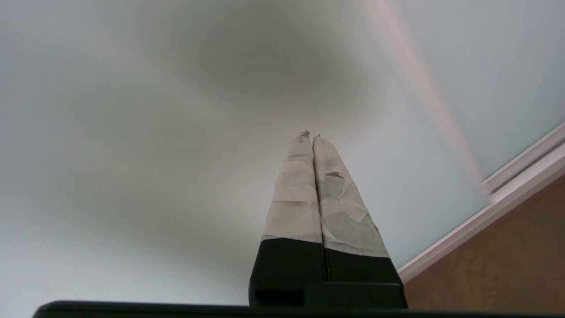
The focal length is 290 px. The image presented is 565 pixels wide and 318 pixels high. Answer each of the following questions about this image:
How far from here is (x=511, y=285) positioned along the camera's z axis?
577mm

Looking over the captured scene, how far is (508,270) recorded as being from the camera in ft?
1.90
